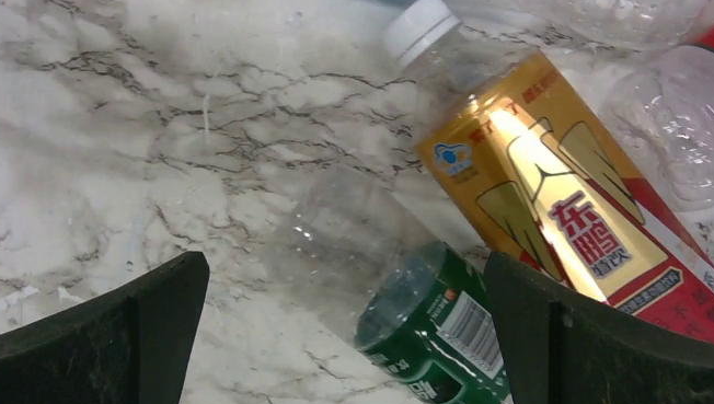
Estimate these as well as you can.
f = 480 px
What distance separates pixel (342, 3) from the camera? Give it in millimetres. 227 mm
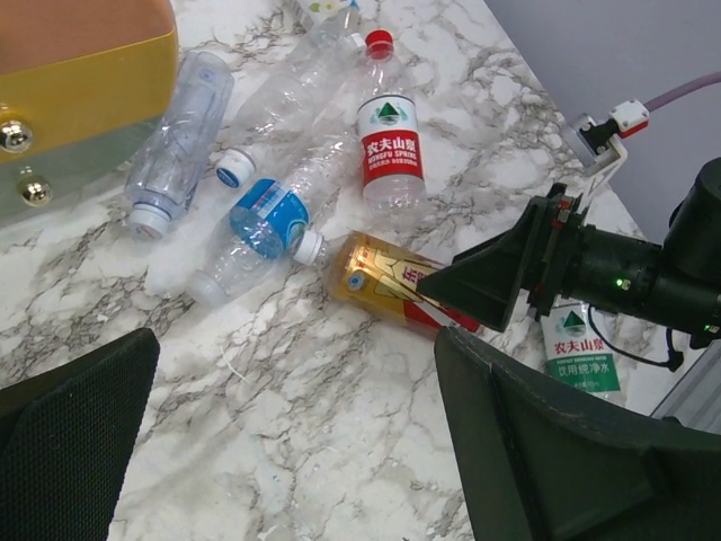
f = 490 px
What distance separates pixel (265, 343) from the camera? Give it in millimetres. 438 mm
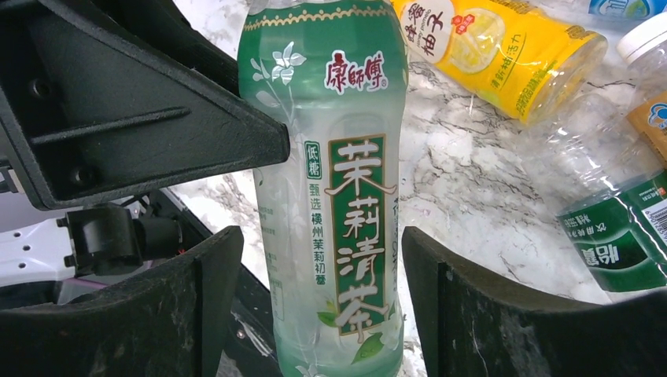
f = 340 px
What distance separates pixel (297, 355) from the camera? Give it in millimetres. 143 mm
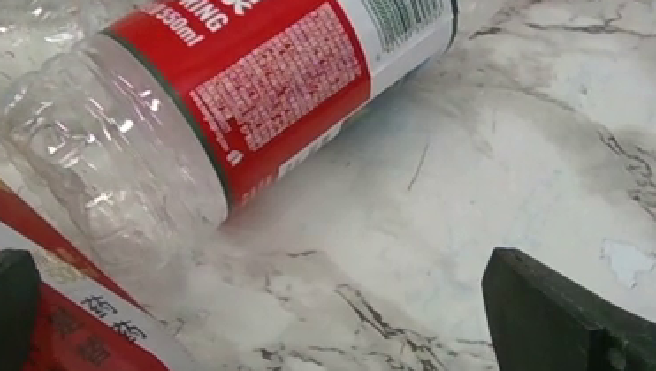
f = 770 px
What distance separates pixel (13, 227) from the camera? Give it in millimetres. 167 mm
